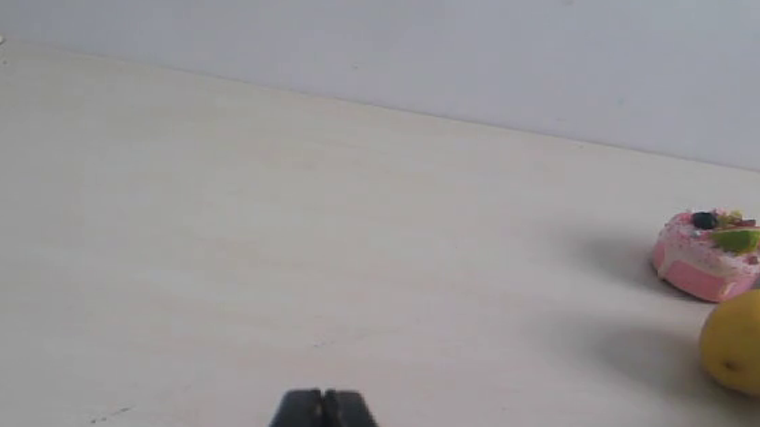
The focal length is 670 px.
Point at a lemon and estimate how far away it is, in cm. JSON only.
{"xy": [734, 345], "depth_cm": 35.7}
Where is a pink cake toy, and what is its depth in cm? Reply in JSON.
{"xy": [706, 254], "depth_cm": 43.3}
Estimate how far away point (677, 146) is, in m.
0.647
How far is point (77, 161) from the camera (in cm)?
51.0
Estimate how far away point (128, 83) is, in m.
0.636
